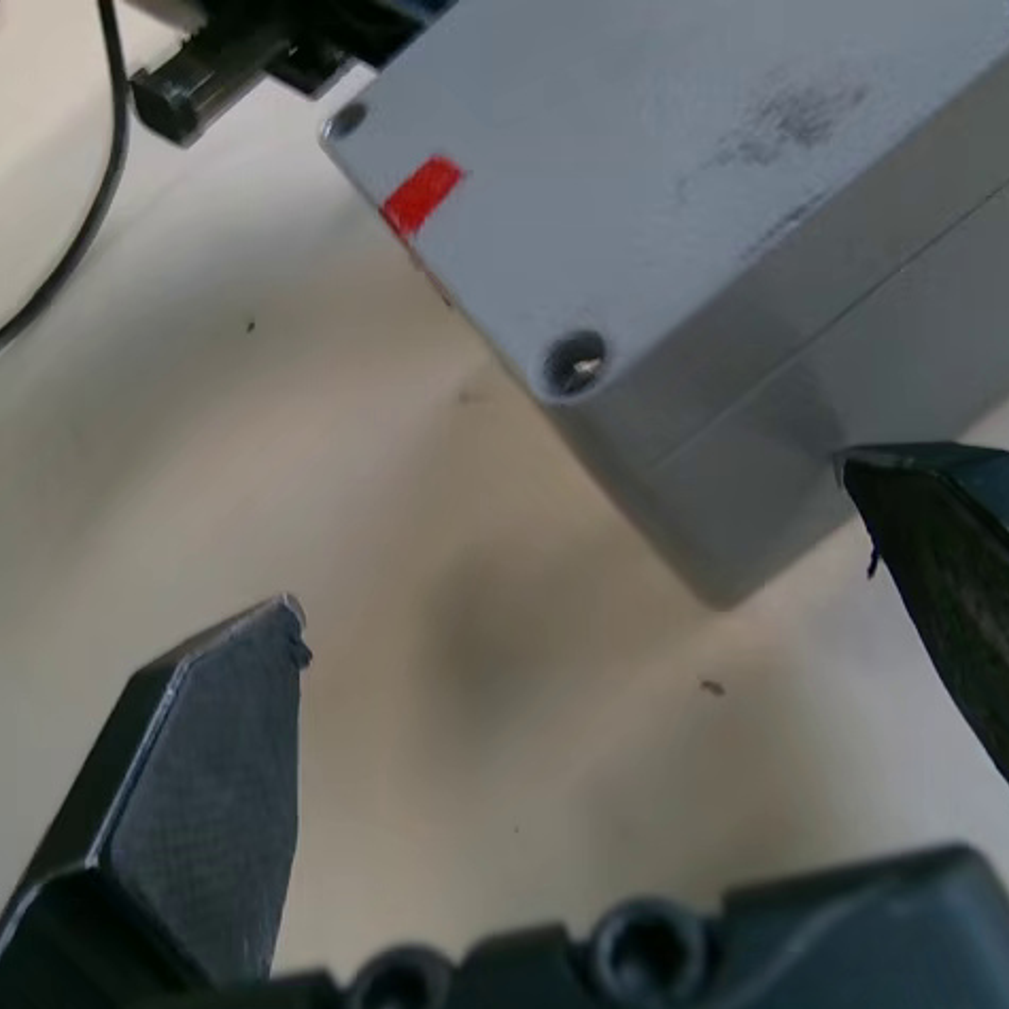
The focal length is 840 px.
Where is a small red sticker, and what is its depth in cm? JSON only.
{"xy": [421, 194], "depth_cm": 11.0}
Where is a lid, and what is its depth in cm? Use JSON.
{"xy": [663, 149], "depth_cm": 9.3}
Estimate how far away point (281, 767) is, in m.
0.090
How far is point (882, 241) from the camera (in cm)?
9.0
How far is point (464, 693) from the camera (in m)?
0.149
